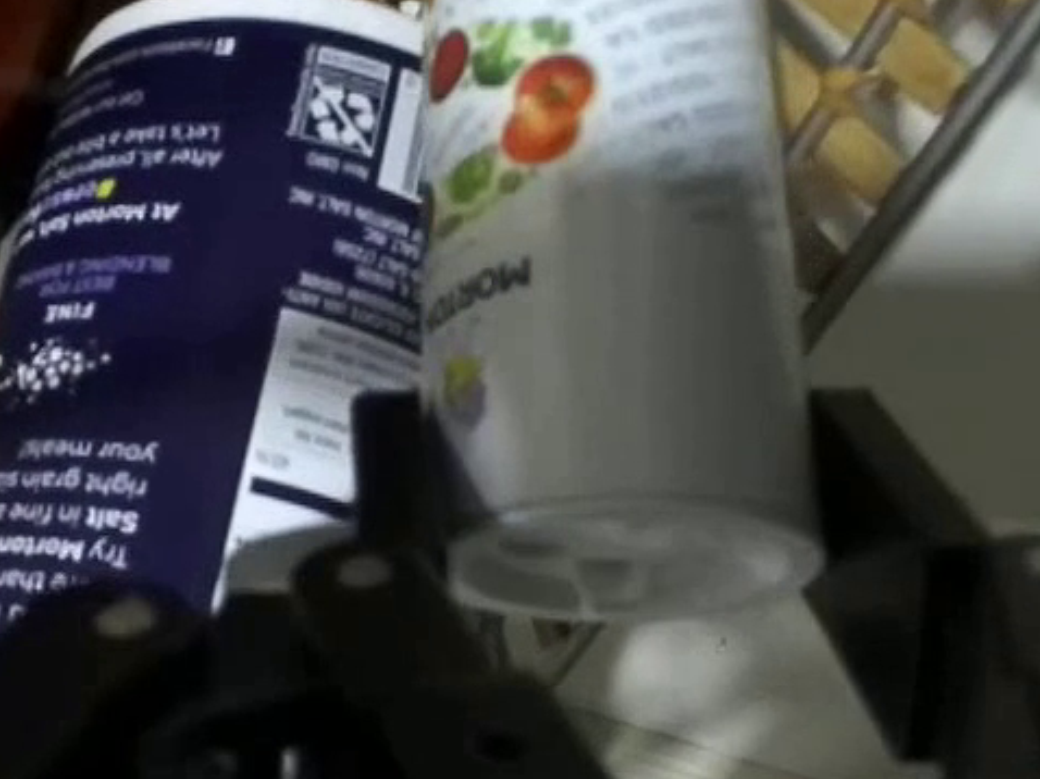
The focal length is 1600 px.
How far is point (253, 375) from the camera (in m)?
0.206
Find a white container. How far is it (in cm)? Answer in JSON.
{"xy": [601, 177], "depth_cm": 16.0}
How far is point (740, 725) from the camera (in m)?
0.451
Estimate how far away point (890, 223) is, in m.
0.218
